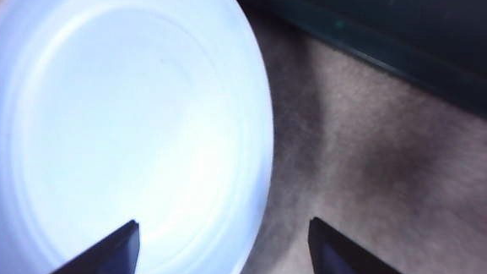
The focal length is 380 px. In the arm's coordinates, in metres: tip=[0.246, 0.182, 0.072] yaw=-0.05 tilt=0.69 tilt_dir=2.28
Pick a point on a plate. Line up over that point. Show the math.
Plate: pixel (118, 102)
Spot straight below the gripper: (261, 223)
Gap right in the picture ≈ -0.087 m
Gap up in the picture ≈ 0.058 m
Picture right, in the arm's axes = (cos(yaw), sin(yaw)) = (cos(-0.05), sin(-0.05)) = (0.999, -0.050)
Picture up, in the arm's axes = (-sin(yaw), cos(yaw)) = (0.050, 0.999)
Move = gap right * picture right + gap up * picture up = -0.087 * (0.999, -0.050) + 0.058 * (0.050, 0.999) = (-0.084, 0.062) m
New position = tip + move = (0.246, 0.182) + (-0.084, 0.062) = (0.162, 0.244) m
Length of the move = sqrt((-0.084)^2 + 0.062^2) = 0.104 m
Already lined up (within 0.02 m)? 0.104 >= 0.02, so no
